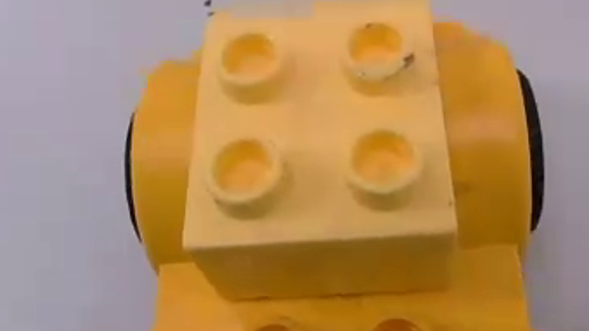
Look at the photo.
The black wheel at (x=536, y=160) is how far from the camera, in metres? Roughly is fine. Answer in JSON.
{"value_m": 0.10}
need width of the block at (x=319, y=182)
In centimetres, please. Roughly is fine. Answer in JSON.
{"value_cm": 3}
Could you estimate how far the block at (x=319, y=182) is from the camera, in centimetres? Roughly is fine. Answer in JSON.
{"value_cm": 8}
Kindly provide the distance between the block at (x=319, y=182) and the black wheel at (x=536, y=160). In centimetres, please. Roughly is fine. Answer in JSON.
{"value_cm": 4}
